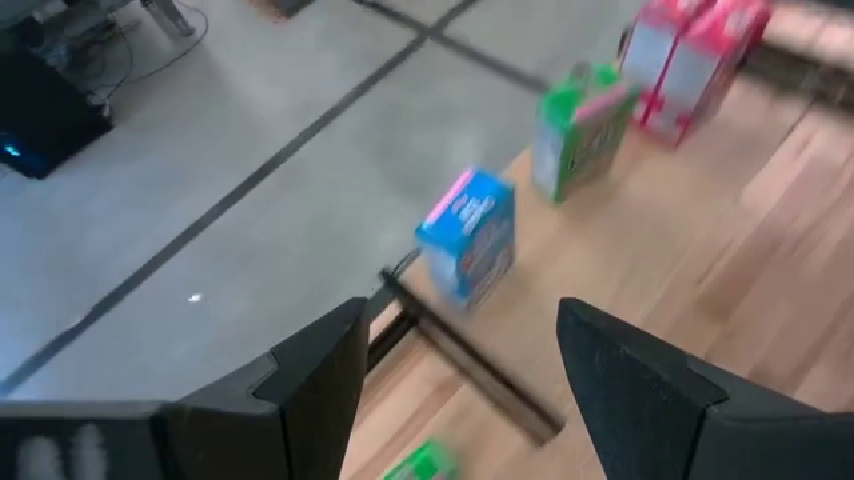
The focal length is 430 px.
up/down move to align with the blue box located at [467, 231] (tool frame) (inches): down 1.6
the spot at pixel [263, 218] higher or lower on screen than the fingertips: higher
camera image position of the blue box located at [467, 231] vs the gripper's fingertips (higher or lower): higher
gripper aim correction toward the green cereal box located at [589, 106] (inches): right 4.6, up 1.6
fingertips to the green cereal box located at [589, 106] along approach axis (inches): 10.4
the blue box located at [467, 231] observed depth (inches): 12.0
